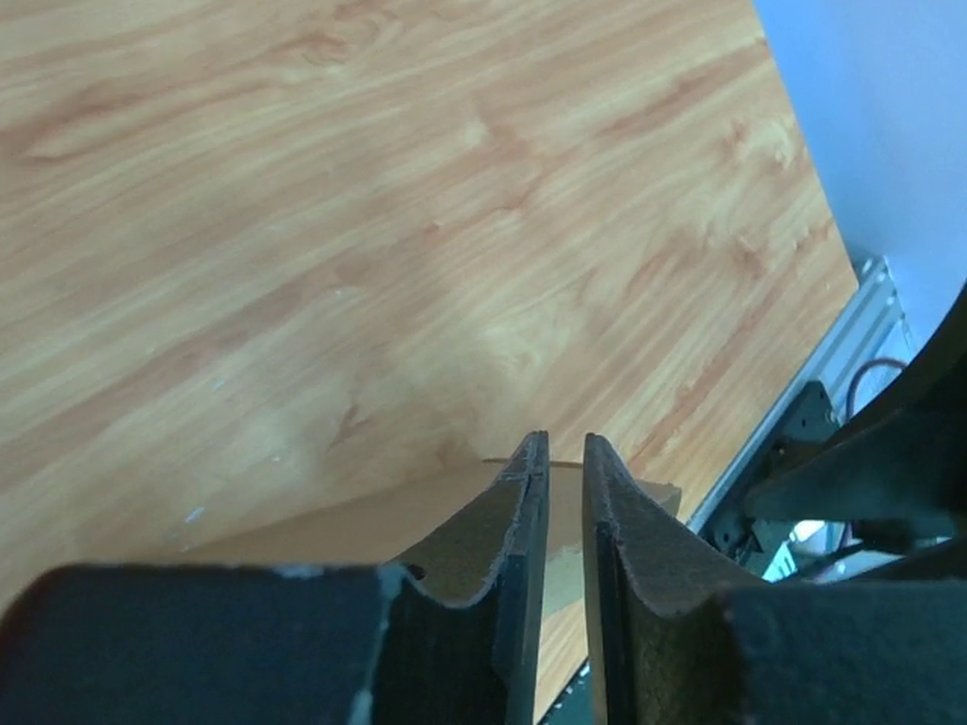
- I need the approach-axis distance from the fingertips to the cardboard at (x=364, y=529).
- 1.6 inches.
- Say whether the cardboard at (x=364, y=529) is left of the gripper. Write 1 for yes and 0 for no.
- 1
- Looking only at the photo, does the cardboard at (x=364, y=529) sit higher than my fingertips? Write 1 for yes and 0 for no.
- 0.
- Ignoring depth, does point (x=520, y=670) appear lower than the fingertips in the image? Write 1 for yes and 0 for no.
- 1.
